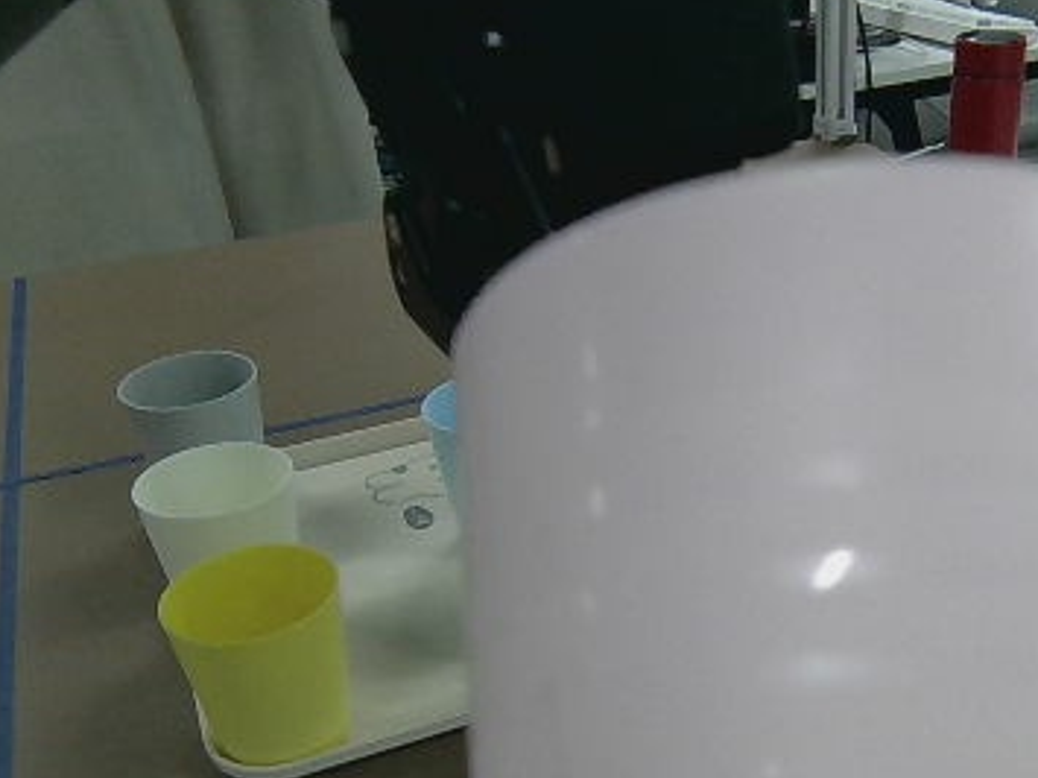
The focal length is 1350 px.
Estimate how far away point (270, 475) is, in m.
0.706
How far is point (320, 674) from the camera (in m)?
0.592
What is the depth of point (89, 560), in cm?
77.8
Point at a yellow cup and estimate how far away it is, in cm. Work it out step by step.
Pixel: (252, 615)
Edge pixels: (234, 551), (296, 758)
Span in pixels = √((296 - 234)² + (758 - 551)²) = 216 px
True span ≈ 9.8 cm
Depth = focal length × true span / span in pixels = 1350 × 9.8 / 216 = 61.3 cm
